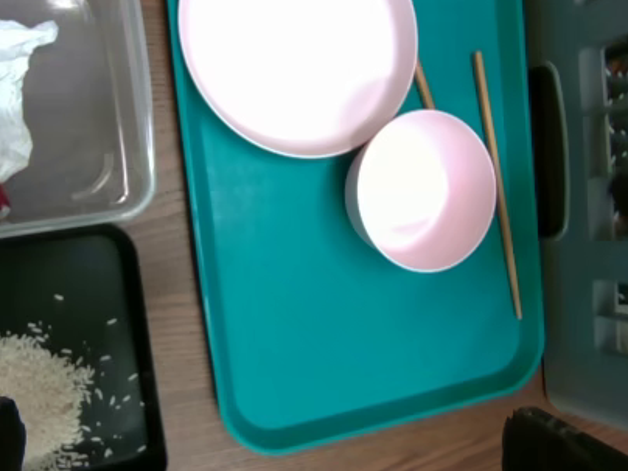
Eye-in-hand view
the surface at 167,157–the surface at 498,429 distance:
38.4 cm
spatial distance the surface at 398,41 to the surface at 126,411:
35.2 cm
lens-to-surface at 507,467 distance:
9.8 cm
